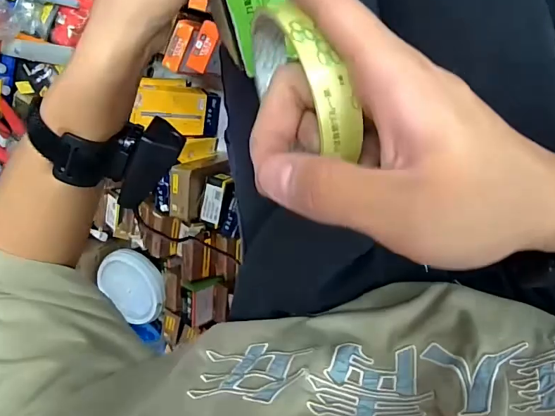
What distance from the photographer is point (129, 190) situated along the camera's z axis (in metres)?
0.303

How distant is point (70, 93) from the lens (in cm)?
23.3

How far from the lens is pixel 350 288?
0.363 m

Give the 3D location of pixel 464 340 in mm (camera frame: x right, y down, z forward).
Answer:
(134, 99, 282)

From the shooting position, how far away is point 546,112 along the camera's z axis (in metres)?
0.297

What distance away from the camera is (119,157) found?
0.287m

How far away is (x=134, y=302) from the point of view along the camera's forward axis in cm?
94.7

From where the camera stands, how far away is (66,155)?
0.834 feet

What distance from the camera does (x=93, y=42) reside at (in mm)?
220

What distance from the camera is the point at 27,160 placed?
0.253 metres

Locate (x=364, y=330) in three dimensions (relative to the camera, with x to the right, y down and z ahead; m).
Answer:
(0.068, 0.097, 0.327)
